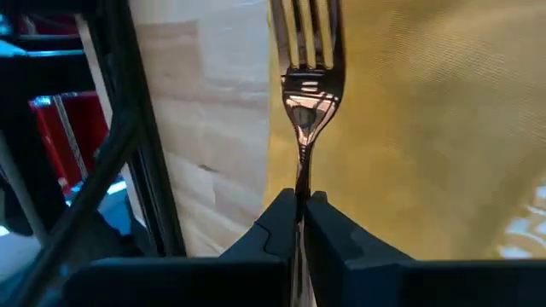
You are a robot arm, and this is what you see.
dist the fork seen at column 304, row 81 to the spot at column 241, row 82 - 8.9 centimetres
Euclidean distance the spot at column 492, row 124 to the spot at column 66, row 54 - 65.4 centimetres
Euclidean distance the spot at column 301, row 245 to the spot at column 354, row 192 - 5.8 centimetres
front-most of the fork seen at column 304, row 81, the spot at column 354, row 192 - the fork seen at column 304, row 81
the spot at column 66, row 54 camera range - 51.7 centimetres
